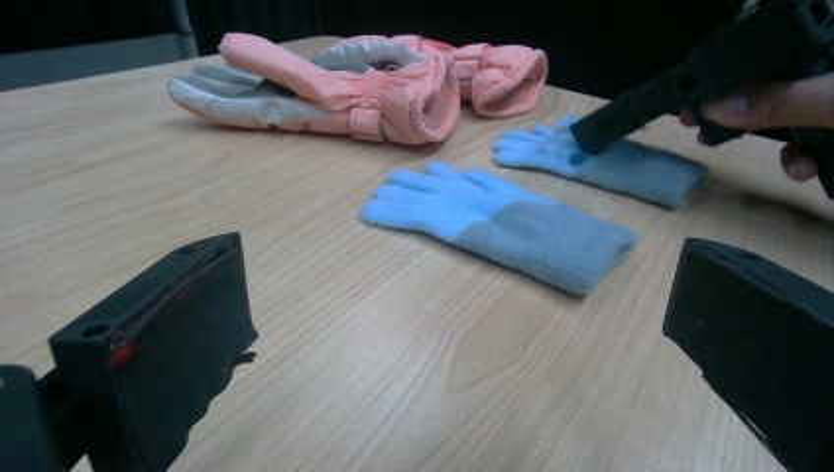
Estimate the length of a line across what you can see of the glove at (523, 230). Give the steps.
Physical size ≈ 13.2 cm
Edges: (386, 183), (618, 263)
Size in pixels = √((618 - 386)² + (263 - 183)²) = 245 px
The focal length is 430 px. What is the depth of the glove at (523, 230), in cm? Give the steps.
Distance from the camera = focal length × physical size / size in pixels = 430 × 13.2 / 245 = 23.2 cm
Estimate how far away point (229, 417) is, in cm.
13.7
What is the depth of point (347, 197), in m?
0.250
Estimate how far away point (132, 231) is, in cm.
21.6
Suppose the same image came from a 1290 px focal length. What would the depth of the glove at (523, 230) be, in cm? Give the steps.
Distance from the camera = focal length × physical size / size in pixels = 1290 × 13.2 / 245 = 69.5 cm
